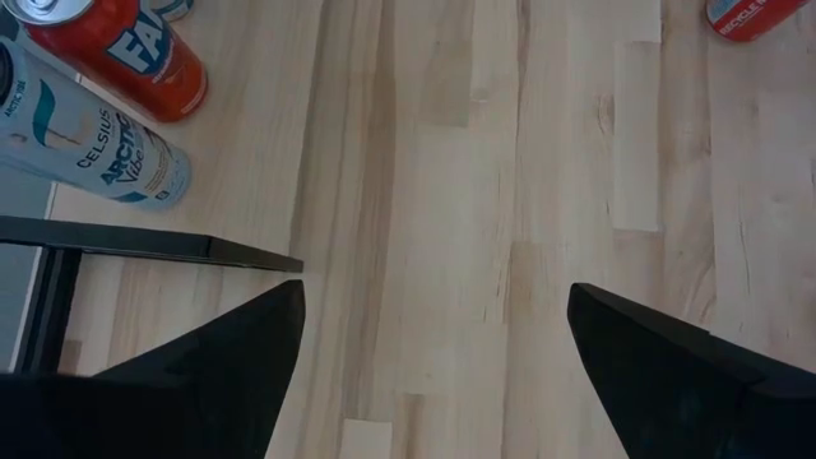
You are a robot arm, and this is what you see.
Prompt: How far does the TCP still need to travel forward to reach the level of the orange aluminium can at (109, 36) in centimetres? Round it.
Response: about 17 cm

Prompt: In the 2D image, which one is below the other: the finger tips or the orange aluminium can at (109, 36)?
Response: the finger tips

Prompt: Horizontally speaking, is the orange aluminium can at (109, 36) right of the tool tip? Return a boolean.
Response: false

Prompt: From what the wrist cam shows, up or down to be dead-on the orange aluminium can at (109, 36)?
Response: up

